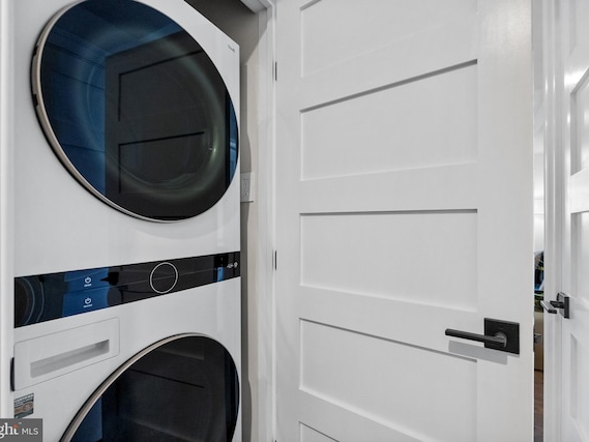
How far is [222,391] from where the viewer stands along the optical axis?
1157mm

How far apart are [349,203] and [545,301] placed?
70 centimetres

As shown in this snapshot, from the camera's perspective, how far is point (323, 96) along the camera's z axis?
1231 mm

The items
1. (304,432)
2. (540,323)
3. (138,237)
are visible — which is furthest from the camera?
(540,323)

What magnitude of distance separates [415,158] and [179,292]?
2.72ft

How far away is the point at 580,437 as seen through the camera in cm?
81

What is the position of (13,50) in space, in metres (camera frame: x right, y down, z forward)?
(-0.53, -0.32, 0.64)

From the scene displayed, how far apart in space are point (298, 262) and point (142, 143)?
71 cm

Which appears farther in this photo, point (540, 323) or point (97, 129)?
point (540, 323)

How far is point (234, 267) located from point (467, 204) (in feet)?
2.63

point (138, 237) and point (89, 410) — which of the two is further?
point (138, 237)

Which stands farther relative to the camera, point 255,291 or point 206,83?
point 255,291

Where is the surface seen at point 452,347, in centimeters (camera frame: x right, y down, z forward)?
(46, 37, 95)

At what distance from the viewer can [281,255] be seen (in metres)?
1.39

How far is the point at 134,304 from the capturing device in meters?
0.88

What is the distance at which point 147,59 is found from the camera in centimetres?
92

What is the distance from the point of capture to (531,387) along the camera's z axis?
842 mm

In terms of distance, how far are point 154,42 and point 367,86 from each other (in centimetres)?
66

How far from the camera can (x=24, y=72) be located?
67 centimetres

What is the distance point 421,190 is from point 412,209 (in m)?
0.06

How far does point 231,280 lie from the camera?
1.22 metres

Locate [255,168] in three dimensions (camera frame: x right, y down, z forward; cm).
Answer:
(-17, -23, 144)

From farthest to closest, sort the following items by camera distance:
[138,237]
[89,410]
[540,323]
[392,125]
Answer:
1. [540,323]
2. [392,125]
3. [138,237]
4. [89,410]
